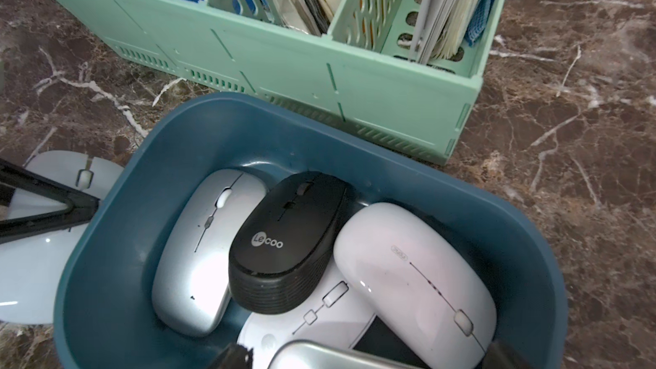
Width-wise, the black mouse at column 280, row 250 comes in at six centimetres.
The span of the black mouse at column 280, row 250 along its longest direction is nine centimetres.
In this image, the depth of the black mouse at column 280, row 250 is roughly sixteen centimetres.
